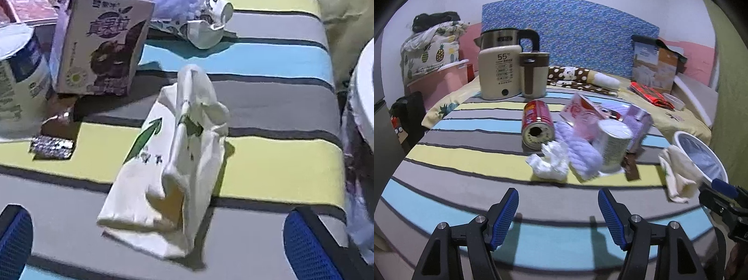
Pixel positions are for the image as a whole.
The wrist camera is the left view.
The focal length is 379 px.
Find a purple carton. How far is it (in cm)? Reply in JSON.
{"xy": [100, 39], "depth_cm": 22.6}
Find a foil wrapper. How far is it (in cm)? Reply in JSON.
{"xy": [51, 147], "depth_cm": 22.2}
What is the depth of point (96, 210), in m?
0.189
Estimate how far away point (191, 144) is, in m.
0.171
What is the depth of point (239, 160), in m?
0.202
